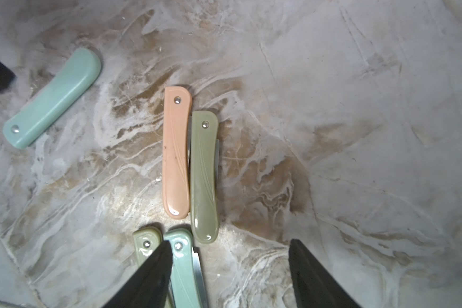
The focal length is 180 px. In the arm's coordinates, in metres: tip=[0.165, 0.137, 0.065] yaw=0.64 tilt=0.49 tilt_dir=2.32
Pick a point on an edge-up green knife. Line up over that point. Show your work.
Edge-up green knife: pixel (38, 114)
Where the gripper would land: (236, 213)
Gap right in the picture ≈ -0.171 m
Gap up in the picture ≈ 0.077 m
Picture right, in the arm's axes = (cos(yaw), sin(yaw)) = (cos(0.64), sin(0.64)) = (0.802, 0.597)
Picture up, in the arm's axes = (-sin(yaw), cos(yaw)) = (-0.597, 0.802)
Move = gap right * picture right + gap up * picture up = -0.171 * (0.802, 0.597) + 0.077 * (-0.597, 0.802) = (-0.183, -0.040) m
New position = tip + move = (0.165, 0.137) + (-0.183, -0.040) = (-0.018, 0.097) m
Distance to move = sqrt((-0.183)^2 + (-0.040)^2) = 0.187 m
Lined up to begin with (within 0.02 m)? 0.187 >= 0.02, so no
